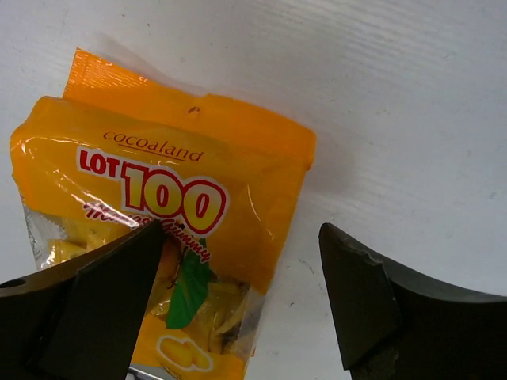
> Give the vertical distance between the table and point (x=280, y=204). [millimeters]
59 mm
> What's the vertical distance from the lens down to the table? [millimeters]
175 mm
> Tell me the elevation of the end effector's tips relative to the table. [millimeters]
50 mm
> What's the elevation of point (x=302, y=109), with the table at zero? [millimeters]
0 mm
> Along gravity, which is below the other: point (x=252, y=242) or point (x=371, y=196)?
Point (x=371, y=196)
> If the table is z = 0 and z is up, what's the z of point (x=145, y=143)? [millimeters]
56 mm
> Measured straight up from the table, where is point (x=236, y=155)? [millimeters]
50 mm
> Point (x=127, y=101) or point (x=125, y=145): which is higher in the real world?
Point (x=125, y=145)
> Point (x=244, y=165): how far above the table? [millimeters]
54 mm
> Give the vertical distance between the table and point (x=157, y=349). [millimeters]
68 mm
